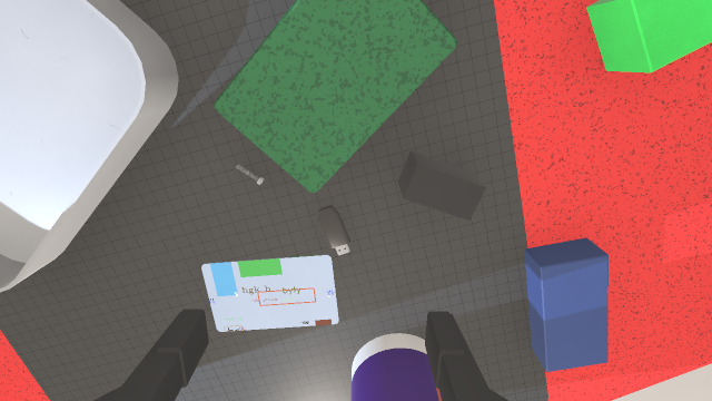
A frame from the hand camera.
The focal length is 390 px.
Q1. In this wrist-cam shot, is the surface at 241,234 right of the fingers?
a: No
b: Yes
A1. a

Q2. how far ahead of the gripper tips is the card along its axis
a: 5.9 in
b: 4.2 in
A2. b

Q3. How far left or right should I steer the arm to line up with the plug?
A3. Right by 0.1 in.

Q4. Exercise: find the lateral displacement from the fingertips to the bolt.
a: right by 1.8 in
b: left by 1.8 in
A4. b

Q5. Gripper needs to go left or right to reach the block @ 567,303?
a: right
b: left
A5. a

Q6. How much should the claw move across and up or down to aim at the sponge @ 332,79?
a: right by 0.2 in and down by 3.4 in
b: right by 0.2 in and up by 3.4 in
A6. b

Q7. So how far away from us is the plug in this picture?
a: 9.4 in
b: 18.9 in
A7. a

